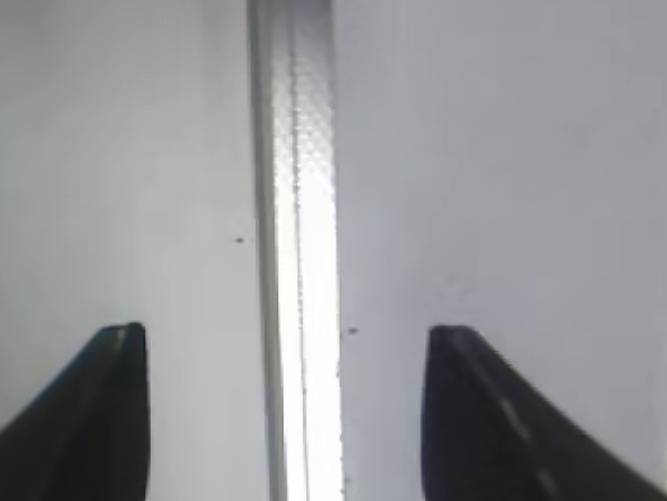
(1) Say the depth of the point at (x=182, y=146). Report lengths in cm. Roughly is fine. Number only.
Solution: 22
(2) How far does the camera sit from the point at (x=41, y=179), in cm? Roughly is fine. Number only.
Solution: 21
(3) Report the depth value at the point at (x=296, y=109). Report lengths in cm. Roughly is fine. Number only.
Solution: 22
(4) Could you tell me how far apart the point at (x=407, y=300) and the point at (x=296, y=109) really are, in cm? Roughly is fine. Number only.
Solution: 6
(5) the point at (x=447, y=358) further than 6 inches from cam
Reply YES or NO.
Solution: NO
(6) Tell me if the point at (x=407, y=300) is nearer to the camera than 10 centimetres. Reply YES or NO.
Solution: NO
